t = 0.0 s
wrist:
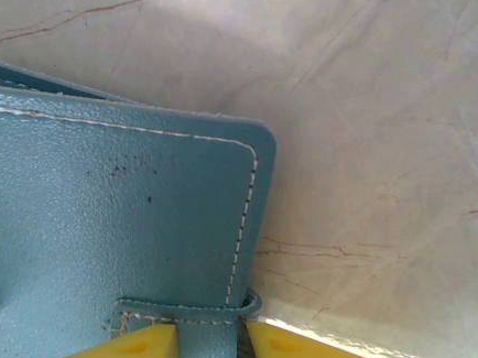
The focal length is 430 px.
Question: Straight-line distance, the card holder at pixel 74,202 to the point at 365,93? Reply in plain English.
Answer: My estimate is 5.4 cm.

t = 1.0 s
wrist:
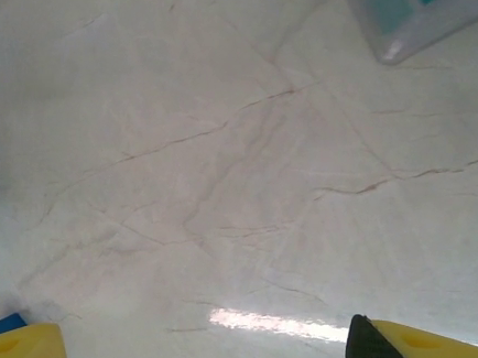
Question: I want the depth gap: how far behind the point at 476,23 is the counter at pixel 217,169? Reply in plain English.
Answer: I'd say 5.1 cm.

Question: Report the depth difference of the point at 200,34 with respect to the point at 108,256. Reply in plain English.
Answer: My estimate is -4.3 cm.

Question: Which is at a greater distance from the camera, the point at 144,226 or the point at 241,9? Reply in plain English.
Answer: Looks like the point at 144,226.

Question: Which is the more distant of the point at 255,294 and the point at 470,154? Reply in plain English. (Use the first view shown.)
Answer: The point at 255,294, I'd say.

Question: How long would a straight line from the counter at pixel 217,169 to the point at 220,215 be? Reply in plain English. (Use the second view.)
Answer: My estimate is 2.3 cm.

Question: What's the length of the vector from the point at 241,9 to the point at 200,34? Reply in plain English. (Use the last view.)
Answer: roughly 2.3 cm

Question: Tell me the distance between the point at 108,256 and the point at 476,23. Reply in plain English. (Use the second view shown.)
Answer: 21.3 cm

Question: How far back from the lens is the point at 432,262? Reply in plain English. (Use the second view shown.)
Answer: I'd estimate 18.0 cm.

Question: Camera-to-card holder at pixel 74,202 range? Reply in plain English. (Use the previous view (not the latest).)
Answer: Around 7.8 cm.

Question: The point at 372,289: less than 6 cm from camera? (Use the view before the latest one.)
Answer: No.

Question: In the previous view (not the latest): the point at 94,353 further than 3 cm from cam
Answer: Yes.

